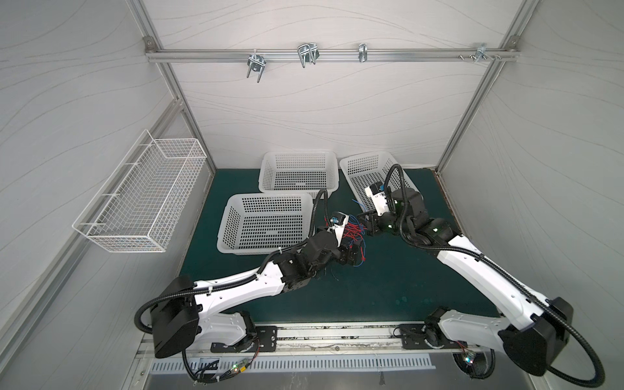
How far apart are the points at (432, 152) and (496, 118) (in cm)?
33.1
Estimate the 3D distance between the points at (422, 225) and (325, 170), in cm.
71.6
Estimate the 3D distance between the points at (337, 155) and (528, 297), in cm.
88.8
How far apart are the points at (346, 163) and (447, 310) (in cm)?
71.5
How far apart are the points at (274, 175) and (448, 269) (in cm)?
89.1
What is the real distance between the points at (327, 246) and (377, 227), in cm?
18.7
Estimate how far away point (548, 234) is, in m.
0.700
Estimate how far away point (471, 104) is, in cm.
99.2
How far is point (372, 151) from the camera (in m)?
1.178
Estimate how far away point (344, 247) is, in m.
0.658
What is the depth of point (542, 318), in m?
0.398
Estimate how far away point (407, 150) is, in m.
1.191
